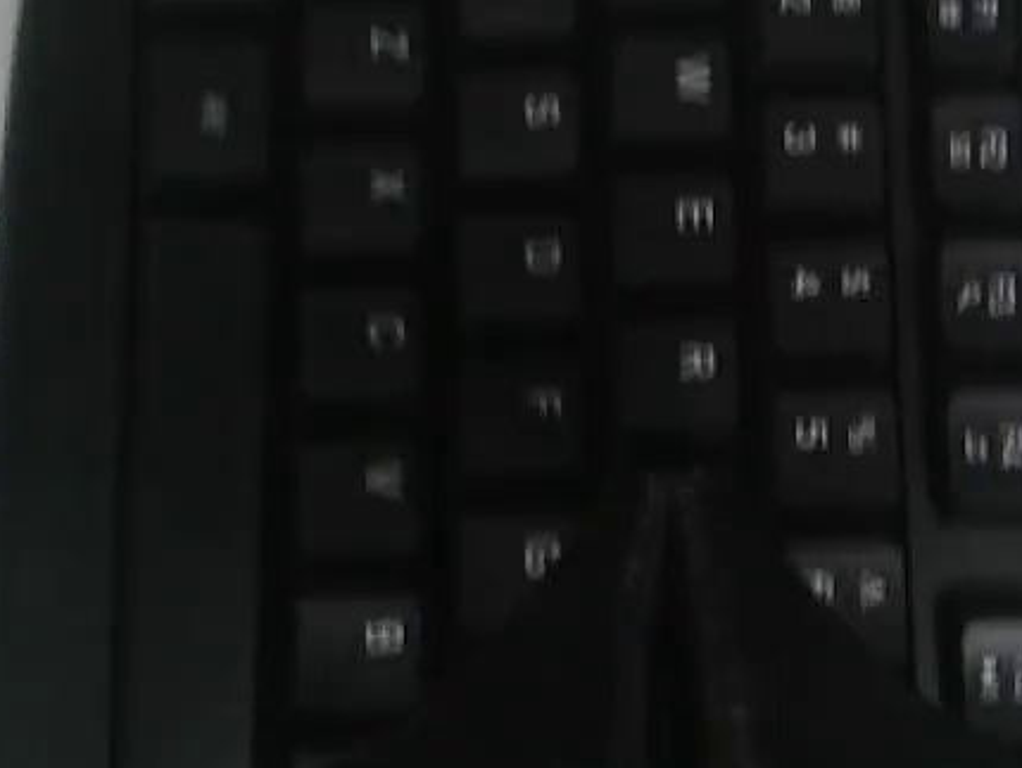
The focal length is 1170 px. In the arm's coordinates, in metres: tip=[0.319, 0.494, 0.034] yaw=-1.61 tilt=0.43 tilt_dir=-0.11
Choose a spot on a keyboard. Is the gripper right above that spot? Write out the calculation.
Keyboard: pixel (540, 115)
Where the gripper would land: (657, 584)
Gap right in the picture ≈ -0.016 m
Gap up in the picture ≈ 0.057 m
Picture right, in the arm's axes = (cos(yaw), sin(yaw)) = (cos(-1.61), sin(-1.61)) = (-0.039, -0.999)
Picture up, in the arm's axes = (-sin(yaw), cos(yaw)) = (0.999, -0.039)
Move = gap right · picture right + gap up · picture up = -0.016 · (-0.039, -0.999) + 0.057 · (0.999, -0.039) = (0.058, 0.014) m
Goal = tip + move = (0.319, 0.494) + (0.058, 0.014) = (0.377, 0.508) m
Length of the move = √(0.058² + 0.014²) = 0.060 m
Lined up (within 0.02 m)? 0.060 ≥ 0.02, so no
